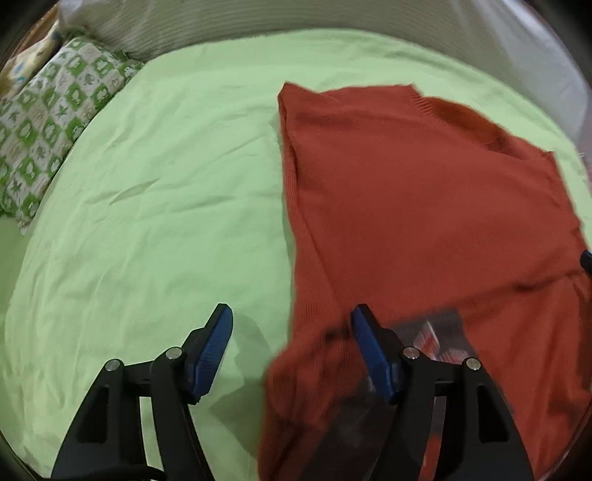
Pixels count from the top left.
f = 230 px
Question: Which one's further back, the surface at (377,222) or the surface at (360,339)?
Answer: the surface at (377,222)

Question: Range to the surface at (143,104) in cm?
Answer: 22.5 centimeters

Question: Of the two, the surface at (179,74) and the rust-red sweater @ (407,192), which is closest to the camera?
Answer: the rust-red sweater @ (407,192)

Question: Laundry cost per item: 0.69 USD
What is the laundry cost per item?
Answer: The laundry cost per item is 0.69 USD.

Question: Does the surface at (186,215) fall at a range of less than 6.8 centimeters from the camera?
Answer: no

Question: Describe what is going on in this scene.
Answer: Two black grippers with blue-lined fingertips reach over a light green sheet, where a rust-red garment lies folded. One gripper is over the bare sheet and the other is at the garment. A patterned pillow sits in the upper left, and pale fabric runs along the top.

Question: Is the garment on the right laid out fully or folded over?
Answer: It is folded over on itself.

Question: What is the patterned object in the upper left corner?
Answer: A green and white pillow

